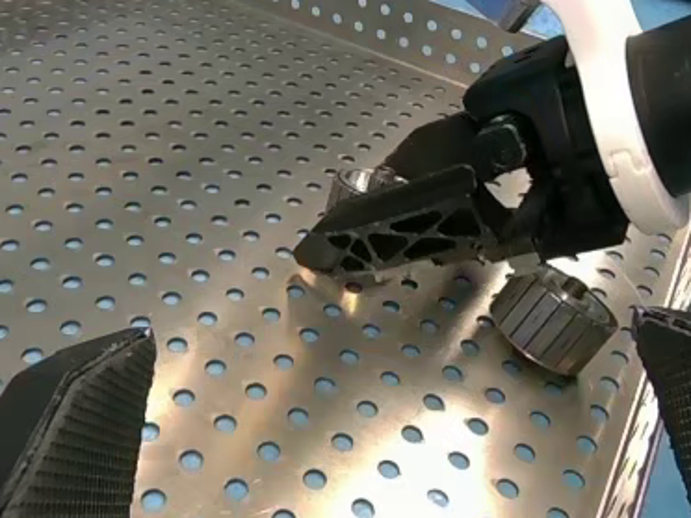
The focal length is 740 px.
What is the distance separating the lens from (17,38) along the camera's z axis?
13.91 inches

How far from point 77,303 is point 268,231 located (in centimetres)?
7.4

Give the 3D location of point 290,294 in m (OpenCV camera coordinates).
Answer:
(-0.018, 0.012, 0.244)

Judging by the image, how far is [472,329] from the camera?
243 mm

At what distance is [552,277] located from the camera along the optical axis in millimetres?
229

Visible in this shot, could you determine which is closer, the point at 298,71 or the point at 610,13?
the point at 610,13

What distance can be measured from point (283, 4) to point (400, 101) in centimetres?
11.3

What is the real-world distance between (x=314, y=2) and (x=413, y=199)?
0.25 meters

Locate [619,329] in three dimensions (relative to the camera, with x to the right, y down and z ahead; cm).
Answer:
(9.5, 2.5, 25.5)

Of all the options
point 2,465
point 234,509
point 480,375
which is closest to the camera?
point 2,465

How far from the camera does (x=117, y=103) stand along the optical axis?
320 mm

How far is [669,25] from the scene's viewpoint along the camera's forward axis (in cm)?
18.3

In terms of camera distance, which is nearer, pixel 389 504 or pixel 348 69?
pixel 389 504

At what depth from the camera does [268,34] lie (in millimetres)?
406

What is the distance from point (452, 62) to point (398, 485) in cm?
26.5

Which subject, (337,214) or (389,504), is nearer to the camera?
(389,504)

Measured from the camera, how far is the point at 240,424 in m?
0.20

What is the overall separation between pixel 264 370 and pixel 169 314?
0.118 ft

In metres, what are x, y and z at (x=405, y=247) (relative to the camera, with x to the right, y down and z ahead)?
(0.018, -0.003, 0.220)

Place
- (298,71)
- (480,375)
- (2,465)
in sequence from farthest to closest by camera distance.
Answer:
1. (298,71)
2. (480,375)
3. (2,465)

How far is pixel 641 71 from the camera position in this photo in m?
0.18

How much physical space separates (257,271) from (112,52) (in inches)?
6.90

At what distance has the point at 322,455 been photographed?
0.20m
